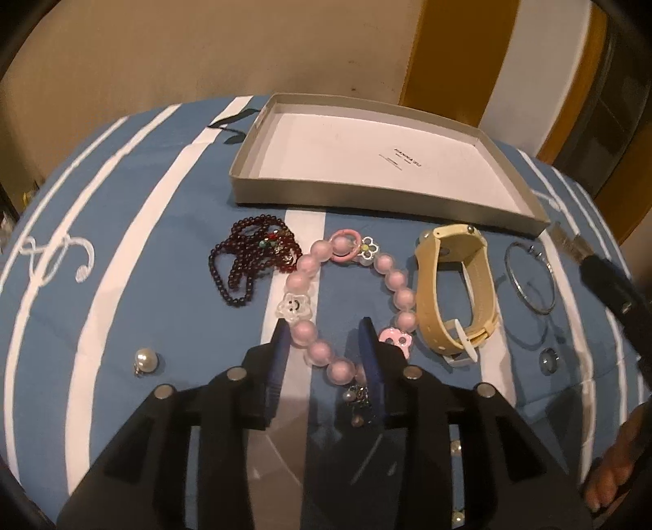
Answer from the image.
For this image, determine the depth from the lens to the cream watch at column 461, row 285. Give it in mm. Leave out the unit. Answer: 157
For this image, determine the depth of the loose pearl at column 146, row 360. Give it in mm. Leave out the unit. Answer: 100
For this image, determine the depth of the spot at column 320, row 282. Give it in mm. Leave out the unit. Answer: 149
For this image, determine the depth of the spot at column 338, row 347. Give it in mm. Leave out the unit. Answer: 128
